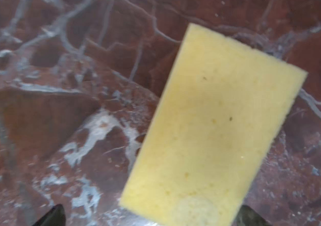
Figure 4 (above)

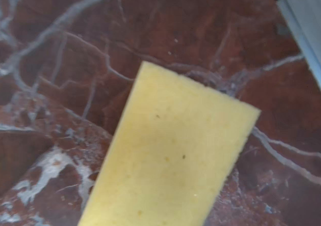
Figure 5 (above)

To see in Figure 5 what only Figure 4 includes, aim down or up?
down
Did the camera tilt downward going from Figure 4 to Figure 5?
no
